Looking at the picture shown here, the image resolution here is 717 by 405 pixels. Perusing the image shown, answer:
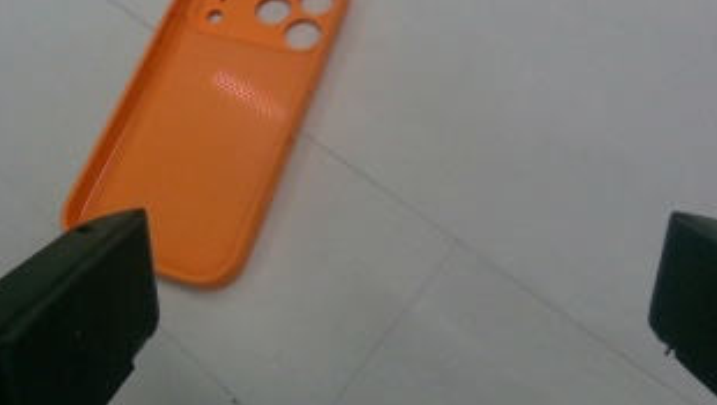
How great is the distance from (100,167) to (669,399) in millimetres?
225

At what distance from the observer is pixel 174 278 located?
7.30 inches

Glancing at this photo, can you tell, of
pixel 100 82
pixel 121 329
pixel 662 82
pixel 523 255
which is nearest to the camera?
pixel 121 329

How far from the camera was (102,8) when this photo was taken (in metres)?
0.24

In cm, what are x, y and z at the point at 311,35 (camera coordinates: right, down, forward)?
(-2.1, -7.5, 22.6)

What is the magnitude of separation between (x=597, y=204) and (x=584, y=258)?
22 mm

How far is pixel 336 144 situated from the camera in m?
0.20

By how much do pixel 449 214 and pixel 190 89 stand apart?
123 mm

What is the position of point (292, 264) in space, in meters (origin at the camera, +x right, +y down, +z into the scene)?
(-0.025, 0.023, 0.188)

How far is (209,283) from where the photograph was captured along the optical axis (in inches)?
7.20

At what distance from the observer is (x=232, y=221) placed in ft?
0.64

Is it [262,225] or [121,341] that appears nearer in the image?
[121,341]

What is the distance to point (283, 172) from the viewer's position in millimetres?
202

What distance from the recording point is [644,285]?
0.17 metres

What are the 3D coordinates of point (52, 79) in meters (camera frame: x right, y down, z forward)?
(-0.141, -0.056, 0.229)

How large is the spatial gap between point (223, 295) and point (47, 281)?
123mm

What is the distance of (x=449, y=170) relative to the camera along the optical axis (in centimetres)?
19.7

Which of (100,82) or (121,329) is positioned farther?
(100,82)

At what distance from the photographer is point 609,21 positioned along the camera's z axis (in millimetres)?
216

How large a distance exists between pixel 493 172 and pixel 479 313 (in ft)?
0.18

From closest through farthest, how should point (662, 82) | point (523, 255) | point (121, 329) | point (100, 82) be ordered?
1. point (121, 329)
2. point (523, 255)
3. point (662, 82)
4. point (100, 82)

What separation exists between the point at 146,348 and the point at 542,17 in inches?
8.26
